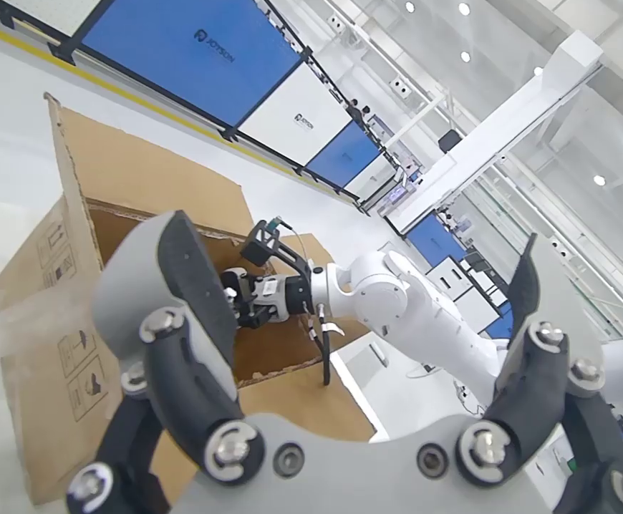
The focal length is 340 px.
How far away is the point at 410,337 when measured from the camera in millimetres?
495

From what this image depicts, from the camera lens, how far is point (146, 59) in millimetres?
2319

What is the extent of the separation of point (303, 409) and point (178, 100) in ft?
9.528

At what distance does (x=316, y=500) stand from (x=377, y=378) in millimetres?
2555

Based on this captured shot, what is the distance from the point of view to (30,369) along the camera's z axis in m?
0.348

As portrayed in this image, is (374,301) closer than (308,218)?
Yes

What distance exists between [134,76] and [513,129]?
510.9 centimetres

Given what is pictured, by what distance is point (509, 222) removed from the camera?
6.403 m

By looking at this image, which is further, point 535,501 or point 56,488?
point 56,488

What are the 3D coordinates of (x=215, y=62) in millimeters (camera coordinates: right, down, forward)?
(-750, -1493, 2576)

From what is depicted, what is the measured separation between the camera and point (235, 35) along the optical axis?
8.059 ft

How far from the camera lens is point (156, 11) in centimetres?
207.8

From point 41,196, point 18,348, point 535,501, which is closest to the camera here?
point 535,501

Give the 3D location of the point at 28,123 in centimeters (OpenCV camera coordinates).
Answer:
(-122.3, -57.3, 153.0)

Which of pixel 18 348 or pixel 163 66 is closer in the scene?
pixel 18 348

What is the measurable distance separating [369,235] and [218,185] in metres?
4.697

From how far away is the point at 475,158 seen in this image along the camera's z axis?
5.373 meters

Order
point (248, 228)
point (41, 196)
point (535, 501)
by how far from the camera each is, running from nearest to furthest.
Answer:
point (535, 501)
point (248, 228)
point (41, 196)

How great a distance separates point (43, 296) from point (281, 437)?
37.2 cm

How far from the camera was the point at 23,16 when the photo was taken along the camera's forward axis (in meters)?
1.785

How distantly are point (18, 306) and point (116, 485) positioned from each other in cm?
39.1

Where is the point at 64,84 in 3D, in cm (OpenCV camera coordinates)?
(-135.0, -93.2, 189.4)

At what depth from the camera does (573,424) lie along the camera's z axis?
74 mm
